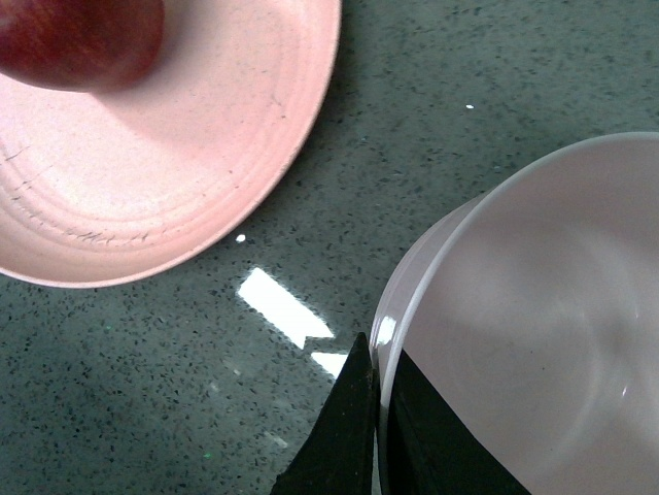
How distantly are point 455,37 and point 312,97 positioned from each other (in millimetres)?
75

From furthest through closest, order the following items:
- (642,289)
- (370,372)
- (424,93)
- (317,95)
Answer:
(424,93) → (317,95) → (642,289) → (370,372)

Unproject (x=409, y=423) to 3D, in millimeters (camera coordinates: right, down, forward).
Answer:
(14, 30, 71)

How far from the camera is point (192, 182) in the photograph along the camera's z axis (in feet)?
0.641

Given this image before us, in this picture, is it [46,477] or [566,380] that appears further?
[46,477]

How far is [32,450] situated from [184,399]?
0.292 feet

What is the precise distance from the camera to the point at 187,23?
0.200 meters

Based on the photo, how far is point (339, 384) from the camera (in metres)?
0.081

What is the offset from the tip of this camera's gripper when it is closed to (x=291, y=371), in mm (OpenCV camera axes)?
(-25, 32, 86)

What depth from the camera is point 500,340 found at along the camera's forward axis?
5.79 inches

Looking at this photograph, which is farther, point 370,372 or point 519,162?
point 519,162

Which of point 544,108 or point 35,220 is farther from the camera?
point 35,220

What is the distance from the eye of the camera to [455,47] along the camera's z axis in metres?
0.185

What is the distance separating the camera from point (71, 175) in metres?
0.205

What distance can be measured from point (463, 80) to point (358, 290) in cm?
10.5

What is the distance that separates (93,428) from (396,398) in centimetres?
19.0

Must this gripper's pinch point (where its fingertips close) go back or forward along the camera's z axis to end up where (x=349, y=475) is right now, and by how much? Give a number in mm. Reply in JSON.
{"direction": "back", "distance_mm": 40}

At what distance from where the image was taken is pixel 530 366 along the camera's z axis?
0.148 metres

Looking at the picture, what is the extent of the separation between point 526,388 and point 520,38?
14.9 centimetres

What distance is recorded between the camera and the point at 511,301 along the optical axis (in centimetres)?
14.7

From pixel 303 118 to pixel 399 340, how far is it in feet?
0.379

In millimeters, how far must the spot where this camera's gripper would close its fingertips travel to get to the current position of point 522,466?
85

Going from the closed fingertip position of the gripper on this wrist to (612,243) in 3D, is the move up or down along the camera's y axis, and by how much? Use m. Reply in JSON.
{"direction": "up", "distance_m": 0.025}

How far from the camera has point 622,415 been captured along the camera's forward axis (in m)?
0.141

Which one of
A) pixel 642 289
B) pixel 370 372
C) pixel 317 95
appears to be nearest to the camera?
pixel 370 372

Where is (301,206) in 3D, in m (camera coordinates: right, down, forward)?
(-0.014, -0.021, 0.192)

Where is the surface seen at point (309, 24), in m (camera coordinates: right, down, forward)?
(-0.009, -0.104, 0.185)
